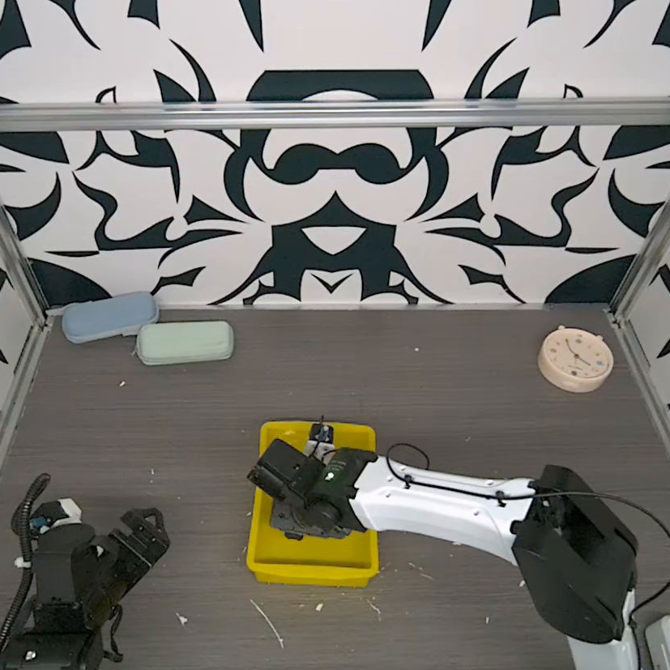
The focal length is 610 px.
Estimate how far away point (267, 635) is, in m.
0.842
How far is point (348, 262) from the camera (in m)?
1.186
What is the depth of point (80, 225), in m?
1.131
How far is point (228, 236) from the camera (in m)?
1.158
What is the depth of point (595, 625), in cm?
49.9
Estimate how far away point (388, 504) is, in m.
0.598
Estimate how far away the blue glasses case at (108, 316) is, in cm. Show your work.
Edge pixels: (60, 326), (157, 306)
Physical size ≈ 18.4 cm
Apparent size = √((157 - 60)² + (326 - 306)²) = 99 px
Distance = focal length · physical size / apparent size = 610 · 18.4 / 99 = 113.4 cm
